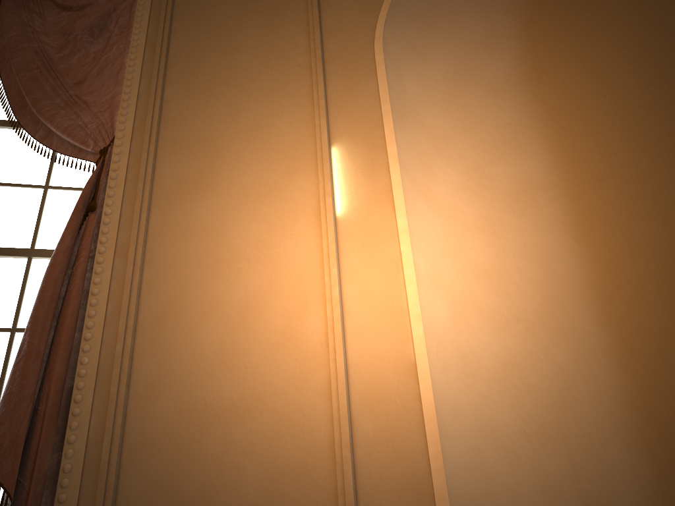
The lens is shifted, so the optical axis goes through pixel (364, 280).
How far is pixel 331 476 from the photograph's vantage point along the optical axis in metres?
1.38

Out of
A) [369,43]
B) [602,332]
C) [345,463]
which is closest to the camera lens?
[345,463]

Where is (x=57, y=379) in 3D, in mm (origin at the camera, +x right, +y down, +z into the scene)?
(-874, 282, 1662)

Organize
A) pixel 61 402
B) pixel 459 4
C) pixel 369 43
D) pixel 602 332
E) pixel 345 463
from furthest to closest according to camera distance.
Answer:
pixel 459 4 > pixel 369 43 > pixel 61 402 > pixel 602 332 > pixel 345 463

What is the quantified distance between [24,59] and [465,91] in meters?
1.81

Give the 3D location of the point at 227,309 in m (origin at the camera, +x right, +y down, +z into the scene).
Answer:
(-0.40, 0.09, 1.71)

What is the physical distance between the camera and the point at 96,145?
7.15 feet

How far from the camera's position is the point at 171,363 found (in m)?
1.68

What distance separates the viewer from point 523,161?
1994 millimetres

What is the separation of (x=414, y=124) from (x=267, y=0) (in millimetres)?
927

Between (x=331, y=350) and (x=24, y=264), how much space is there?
4.37ft

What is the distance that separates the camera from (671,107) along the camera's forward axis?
1.72 meters

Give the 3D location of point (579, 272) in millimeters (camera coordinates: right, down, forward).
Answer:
(648, -23, 1760)

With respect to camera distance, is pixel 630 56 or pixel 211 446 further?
pixel 630 56

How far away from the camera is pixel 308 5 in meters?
2.21

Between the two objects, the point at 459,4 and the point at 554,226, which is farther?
the point at 459,4

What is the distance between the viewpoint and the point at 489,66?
2.20 meters

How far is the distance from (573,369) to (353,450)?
2.20 ft

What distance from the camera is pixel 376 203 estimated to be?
1684 mm

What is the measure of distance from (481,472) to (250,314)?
29.9 inches

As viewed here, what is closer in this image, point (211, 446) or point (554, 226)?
point (211, 446)

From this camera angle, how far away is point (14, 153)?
236cm

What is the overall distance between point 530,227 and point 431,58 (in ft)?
2.51
